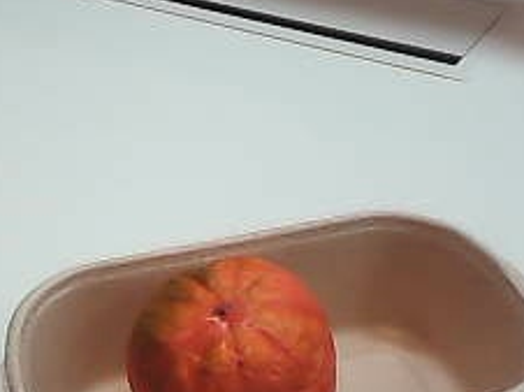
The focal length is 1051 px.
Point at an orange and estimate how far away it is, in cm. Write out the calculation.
Pixel: (230, 358)
Opposite edges: (125, 377), (331, 332)
Size in the image = √((331 − 125)² + (377 − 332)²) = 211 px
True size ≈ 7.3 cm
Distance = focal length × true size / size in the image = 1051 × 7.3 / 211 = 36.4 cm
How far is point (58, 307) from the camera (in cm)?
40.1
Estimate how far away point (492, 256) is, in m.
0.400
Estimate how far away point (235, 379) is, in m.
0.344
